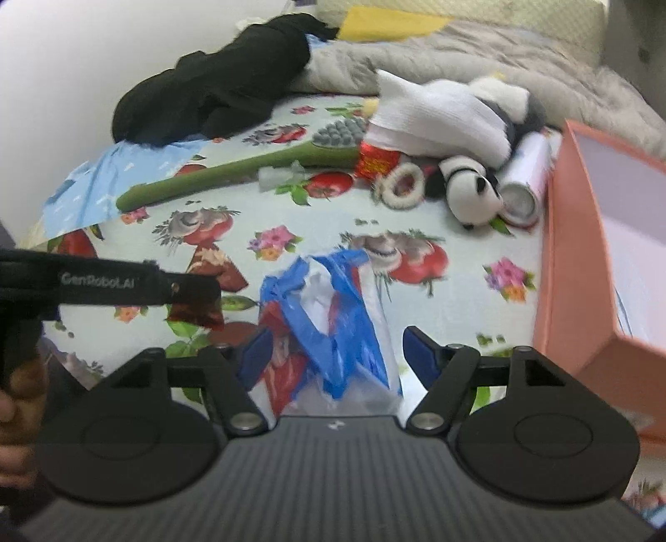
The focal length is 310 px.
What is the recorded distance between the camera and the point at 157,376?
6.7 centimetres

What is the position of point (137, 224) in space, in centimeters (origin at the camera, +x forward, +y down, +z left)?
(38.3, -4.6, 29.5)

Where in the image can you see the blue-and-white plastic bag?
(333,329)

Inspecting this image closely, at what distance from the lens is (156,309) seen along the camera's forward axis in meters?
0.276

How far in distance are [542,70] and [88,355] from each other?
1.120 metres

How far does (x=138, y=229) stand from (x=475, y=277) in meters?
0.437

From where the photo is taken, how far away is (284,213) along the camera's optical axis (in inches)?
14.72

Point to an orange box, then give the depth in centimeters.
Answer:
(591,258), 14.7 centimeters

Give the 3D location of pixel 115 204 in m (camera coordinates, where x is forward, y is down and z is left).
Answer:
(0.412, -0.087, 0.372)

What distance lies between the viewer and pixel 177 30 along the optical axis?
43.25 inches

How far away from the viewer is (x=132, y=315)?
0.270 metres

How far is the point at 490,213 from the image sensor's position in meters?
0.302

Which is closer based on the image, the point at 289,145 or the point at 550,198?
the point at 550,198

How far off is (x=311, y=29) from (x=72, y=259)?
1974 millimetres

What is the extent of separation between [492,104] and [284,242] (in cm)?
35.7

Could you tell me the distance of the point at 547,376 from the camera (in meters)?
0.067

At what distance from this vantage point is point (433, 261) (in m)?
0.300

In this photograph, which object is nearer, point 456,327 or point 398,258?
point 456,327

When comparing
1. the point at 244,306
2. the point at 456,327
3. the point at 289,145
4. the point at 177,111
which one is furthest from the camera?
the point at 177,111
